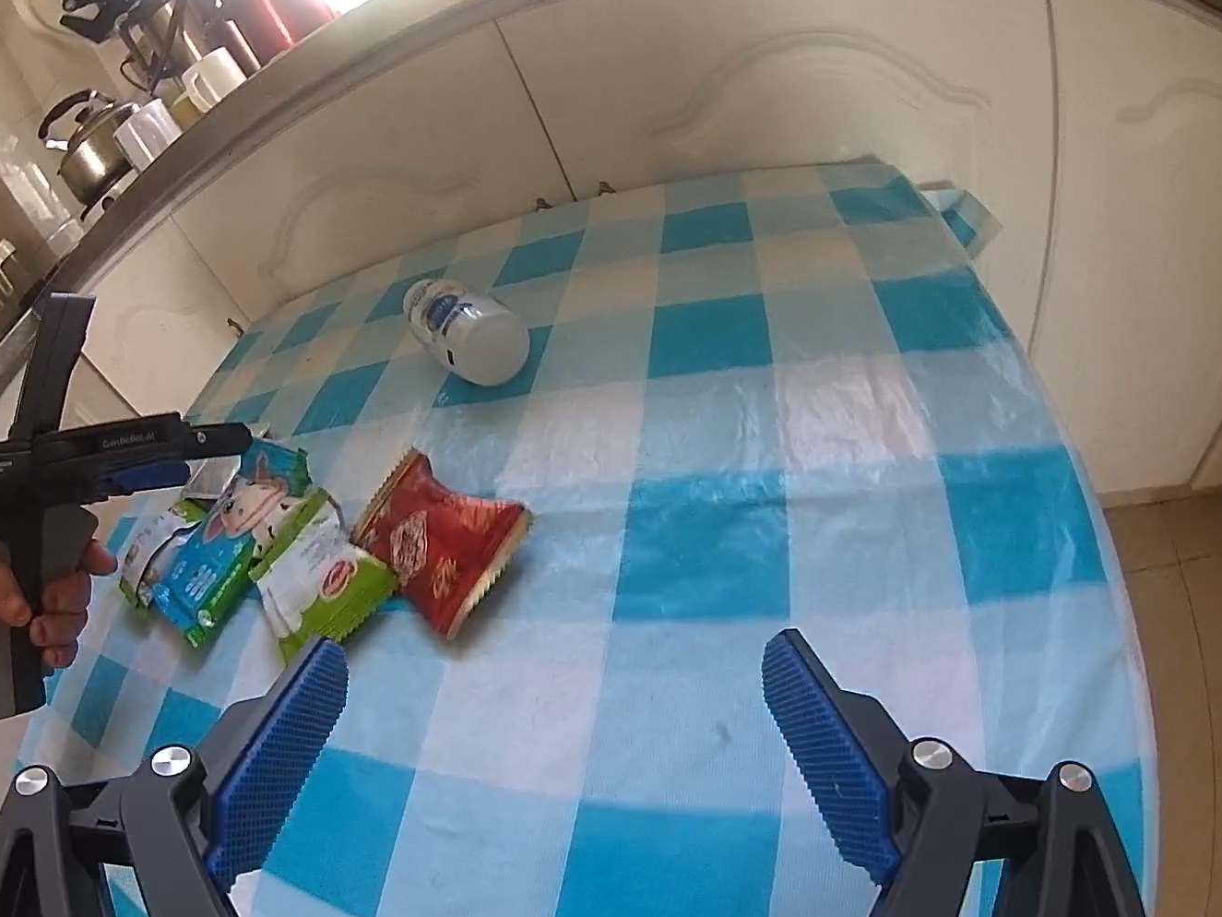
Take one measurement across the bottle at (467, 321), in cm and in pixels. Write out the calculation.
Actual span ≈ 4.0 cm
Opposite edges: (443, 365), (484, 293)
Span in the image = √((484 − 443)² + (365 − 293)²) = 83 px
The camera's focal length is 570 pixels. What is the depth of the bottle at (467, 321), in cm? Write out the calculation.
Distance = focal length × actual span ÷ span in the image = 570 × 4.0 ÷ 83 = 27.5 cm
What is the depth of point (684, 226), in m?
0.323
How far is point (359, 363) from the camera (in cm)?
35.4
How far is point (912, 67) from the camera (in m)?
0.251
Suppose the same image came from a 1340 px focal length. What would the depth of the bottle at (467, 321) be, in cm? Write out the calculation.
Distance = focal length × actual span ÷ span in the image = 1340 × 4.0 ÷ 83 = 64.6 cm
